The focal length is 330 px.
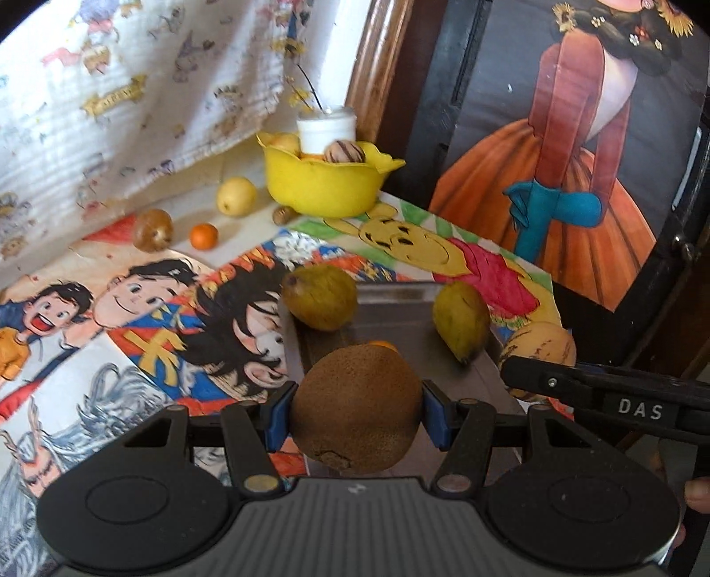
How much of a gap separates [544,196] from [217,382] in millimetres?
761

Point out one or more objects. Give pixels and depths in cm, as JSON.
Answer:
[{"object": "small orange", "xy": [203, 235], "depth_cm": 32.5}, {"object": "kiwi", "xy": [355, 409], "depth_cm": 10.8}, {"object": "yellow bowl", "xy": [324, 186], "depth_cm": 40.0}, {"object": "yellow apple", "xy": [237, 196], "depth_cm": 38.9}, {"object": "brown fruit", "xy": [153, 229], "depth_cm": 29.1}]

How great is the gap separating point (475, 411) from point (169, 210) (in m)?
0.43

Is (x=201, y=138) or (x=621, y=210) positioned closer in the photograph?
(x=201, y=138)

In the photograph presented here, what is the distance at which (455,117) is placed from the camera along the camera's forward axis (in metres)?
0.64

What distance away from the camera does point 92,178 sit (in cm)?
21.4

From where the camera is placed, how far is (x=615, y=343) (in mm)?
737

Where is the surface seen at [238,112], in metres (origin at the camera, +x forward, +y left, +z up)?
(0.363, 0.160, 0.261)

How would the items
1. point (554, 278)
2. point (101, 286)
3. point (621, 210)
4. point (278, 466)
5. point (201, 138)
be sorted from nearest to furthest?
point (278, 466) → point (101, 286) → point (201, 138) → point (621, 210) → point (554, 278)

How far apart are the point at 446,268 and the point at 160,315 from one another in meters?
0.34

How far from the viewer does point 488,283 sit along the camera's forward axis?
423mm

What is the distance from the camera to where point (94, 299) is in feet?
0.76

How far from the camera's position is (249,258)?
0.34 metres

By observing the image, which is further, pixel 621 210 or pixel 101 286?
pixel 621 210

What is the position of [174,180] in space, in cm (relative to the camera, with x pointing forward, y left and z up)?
(35.3, 23.5, 16.3)

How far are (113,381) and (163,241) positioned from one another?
18.4 centimetres

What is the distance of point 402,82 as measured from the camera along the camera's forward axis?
20.90 inches

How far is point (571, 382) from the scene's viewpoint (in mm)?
131
